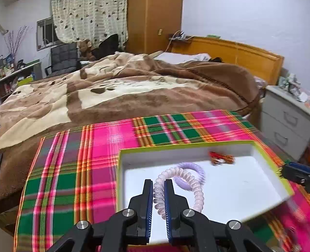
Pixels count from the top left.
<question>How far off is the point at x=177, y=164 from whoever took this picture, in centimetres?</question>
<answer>Estimated at 25.5 centimetres.</answer>
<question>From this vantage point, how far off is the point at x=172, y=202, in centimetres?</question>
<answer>About 8.6 centimetres.</answer>
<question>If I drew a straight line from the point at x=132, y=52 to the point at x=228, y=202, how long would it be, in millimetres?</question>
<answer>About 2405 millimetres, straight-line.</answer>
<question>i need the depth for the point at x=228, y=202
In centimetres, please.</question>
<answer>Maybe 18.5 centimetres.</answer>
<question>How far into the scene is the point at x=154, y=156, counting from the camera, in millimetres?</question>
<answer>About 251 millimetres from the camera.</answer>
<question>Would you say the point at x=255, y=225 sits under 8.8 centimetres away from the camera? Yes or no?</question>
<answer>No</answer>
